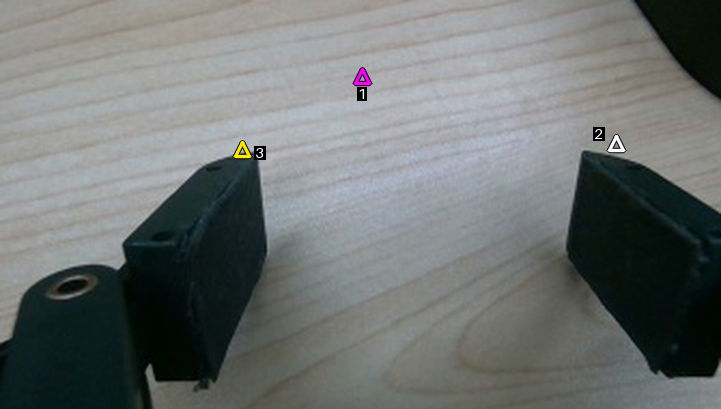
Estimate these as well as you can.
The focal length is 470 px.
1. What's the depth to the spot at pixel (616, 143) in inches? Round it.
5
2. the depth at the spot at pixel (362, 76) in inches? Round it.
5
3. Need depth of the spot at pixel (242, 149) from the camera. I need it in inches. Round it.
5
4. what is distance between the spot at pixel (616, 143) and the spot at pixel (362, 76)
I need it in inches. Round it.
3
